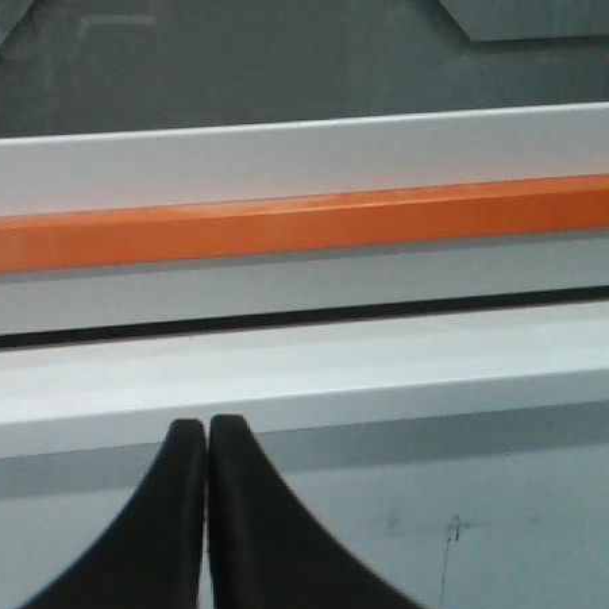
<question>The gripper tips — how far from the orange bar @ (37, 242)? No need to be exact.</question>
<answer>8 in.</answer>
